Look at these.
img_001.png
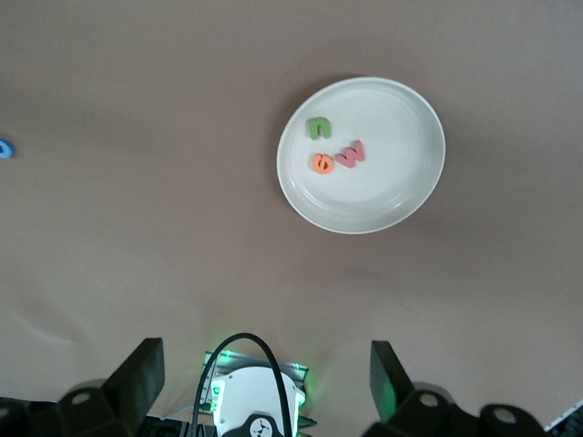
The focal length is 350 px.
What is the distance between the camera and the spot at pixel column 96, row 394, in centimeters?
10.9 centimetres
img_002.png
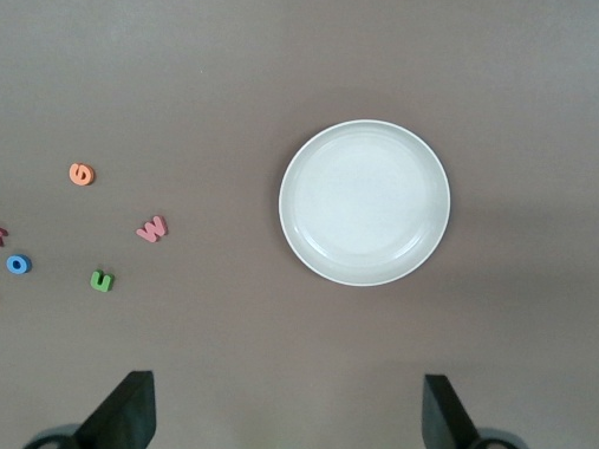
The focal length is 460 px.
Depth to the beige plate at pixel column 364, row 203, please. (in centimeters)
54.5 centimetres
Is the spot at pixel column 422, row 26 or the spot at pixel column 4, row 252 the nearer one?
the spot at pixel column 422, row 26
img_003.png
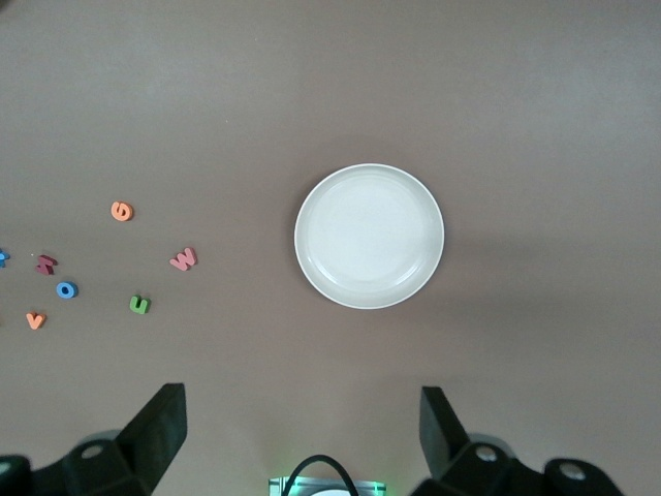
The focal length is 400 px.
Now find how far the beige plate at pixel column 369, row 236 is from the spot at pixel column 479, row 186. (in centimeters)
16.1 centimetres
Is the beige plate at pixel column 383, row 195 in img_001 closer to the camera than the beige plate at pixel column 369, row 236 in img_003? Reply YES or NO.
YES
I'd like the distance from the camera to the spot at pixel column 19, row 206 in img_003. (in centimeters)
54.7 centimetres
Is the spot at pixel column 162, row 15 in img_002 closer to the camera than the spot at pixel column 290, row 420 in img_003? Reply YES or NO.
YES
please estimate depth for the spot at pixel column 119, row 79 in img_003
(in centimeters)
50.3 centimetres
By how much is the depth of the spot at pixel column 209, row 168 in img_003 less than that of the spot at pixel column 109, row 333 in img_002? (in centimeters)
8.9 centimetres
